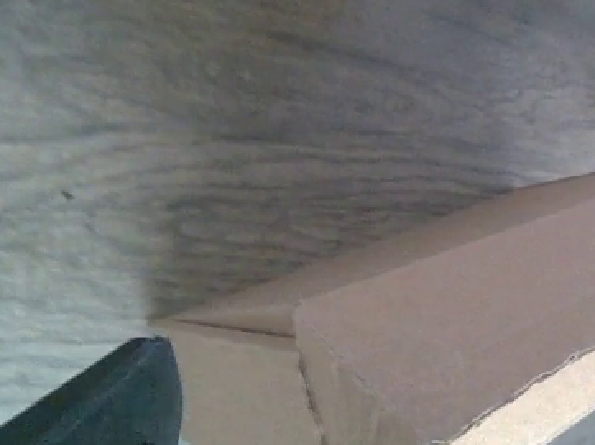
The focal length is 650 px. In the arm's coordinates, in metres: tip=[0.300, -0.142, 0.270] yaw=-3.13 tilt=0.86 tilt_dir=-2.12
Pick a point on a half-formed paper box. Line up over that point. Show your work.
Half-formed paper box: at (370, 386)
Going straight down, the gripper lands at: (112, 331)
Offset right in the image ≈ 0.021 m
Offset up in the image ≈ -0.007 m
Image right, in the arm's axes = (cos(yaw), sin(yaw)) = (cos(-3.13), sin(-3.13)) = (-1.000, -0.012)
Image up, in the arm's axes = (-sin(yaw), cos(yaw)) = (0.012, -1.000)
Move = offset right × image right + offset up × image up = 0.021 × (-1.000, -0.012) + (-0.007) × (0.012, -1.000) = (-0.021, 0.007) m
New position = tip + move = (0.300, -0.142) + (-0.021, 0.007) = (0.279, -0.135) m
Length of the move = √((-0.021)² + 0.007²) = 0.022 m
Already lined up (within 0.02 m)? 0.022 ≥ 0.02, so no
